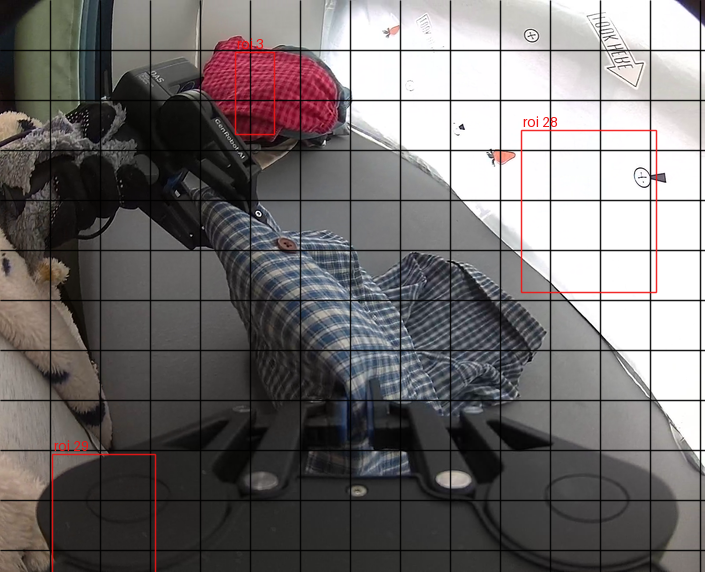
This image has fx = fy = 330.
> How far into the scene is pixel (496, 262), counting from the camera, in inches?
Roughly 23.4 in from the viewpoint.
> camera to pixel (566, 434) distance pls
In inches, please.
14.6 in, roughly.
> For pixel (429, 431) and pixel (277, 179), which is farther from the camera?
Pixel (277, 179) is more distant.
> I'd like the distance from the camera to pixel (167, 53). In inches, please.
About 23.2 in from the camera.
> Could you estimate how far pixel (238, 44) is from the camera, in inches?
Its depth is about 24.8 in.
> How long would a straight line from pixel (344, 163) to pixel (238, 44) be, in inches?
Approximately 18.7 in.
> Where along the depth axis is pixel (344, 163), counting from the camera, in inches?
Roughly 29.1 in from the viewpoint.
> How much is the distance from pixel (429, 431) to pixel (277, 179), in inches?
25.6 in or so.
